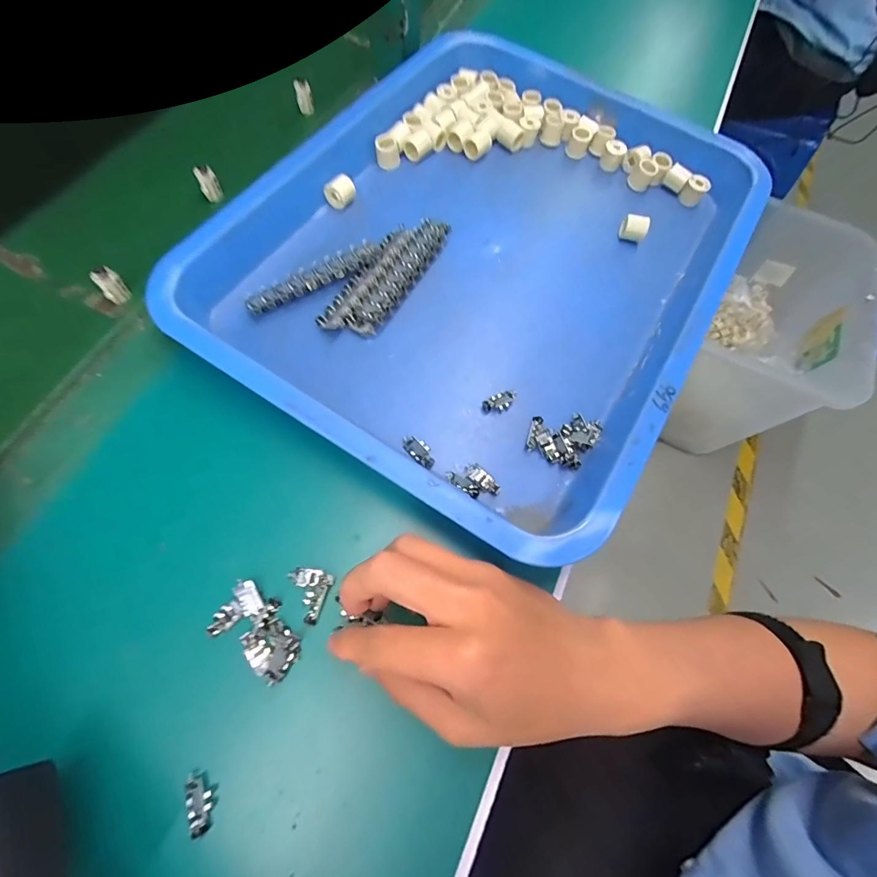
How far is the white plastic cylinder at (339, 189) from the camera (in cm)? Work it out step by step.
Endpoints: (327, 202), (353, 181)
Physical span ≈ 2.9 cm
Span in the image = √((353 − 327)² + (202 − 181)²) = 33 px
Focal length ≈ 430 px
Distance from the camera = focal length × physical span / span in the image = 430 × 2.9 / 33 = 37.8 cm
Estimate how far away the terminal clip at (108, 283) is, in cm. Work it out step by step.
Endpoints: (98, 268), (125, 304)
Physical span ≈ 3.3 cm
Span in the image = √((125 − 98)² + (304 − 268)²) = 45 px
Distance from the camera = focal length × physical span / span in the image = 430 × 3.3 / 45 = 31.5 cm
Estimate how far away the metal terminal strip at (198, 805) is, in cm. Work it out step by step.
Endpoints: (198, 771), (198, 838)
Physical span ≈ 3.3 cm
Span in the image = 838 − 771 = 67 px
Distance from the camera = focal length × physical span / span in the image = 430 × 3.3 / 67 = 21.2 cm
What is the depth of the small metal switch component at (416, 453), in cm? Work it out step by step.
Endpoints: (404, 438), (434, 464)
Physical span ≈ 2.7 cm
Span in the image = √((434 − 404)² + (464 − 438)²) = 40 px
Distance from the camera = focal length × physical span / span in the image = 430 × 2.7 / 40 = 29.0 cm
